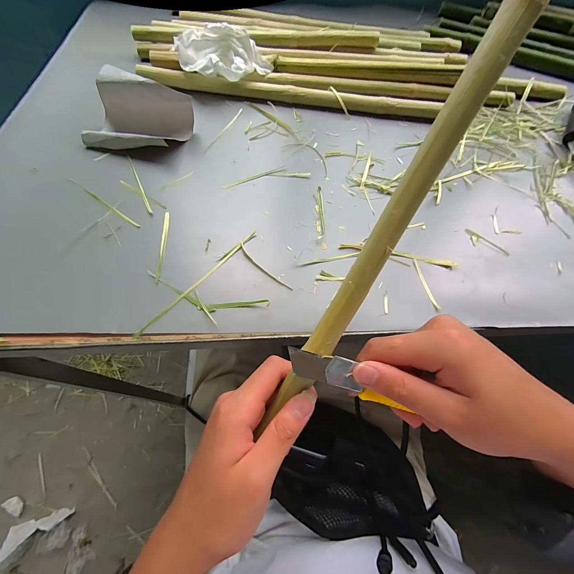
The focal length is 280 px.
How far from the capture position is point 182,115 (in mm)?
360

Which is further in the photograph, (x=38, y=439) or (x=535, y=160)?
(x=38, y=439)

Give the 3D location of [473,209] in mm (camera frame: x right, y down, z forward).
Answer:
(219, -90, 333)

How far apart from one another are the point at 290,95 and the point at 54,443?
116.0 centimetres

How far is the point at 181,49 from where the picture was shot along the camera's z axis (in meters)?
0.397

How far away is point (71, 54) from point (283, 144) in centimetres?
38.6

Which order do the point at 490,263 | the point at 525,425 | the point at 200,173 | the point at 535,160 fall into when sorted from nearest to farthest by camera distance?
the point at 525,425, the point at 490,263, the point at 200,173, the point at 535,160

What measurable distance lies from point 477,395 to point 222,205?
0.945ft

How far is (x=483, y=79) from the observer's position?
0.487 ft

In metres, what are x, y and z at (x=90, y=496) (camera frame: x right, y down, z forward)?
(-0.575, 0.612, 0.833)

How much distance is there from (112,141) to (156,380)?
2.830 ft

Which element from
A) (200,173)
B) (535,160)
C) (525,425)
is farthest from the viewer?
(535,160)

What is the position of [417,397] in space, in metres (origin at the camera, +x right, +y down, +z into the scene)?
(0.081, 0.068, 0.177)

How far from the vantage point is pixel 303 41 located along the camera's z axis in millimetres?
449

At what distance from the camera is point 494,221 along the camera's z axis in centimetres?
33.0

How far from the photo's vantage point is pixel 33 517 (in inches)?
31.63

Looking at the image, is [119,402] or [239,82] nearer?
[239,82]

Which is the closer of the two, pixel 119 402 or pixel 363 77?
pixel 363 77

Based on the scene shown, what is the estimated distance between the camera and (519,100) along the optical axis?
43.4 centimetres

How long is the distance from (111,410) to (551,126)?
1264mm

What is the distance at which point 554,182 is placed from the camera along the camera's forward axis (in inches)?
14.27

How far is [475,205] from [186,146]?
36.3 cm

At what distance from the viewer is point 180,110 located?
356 millimetres
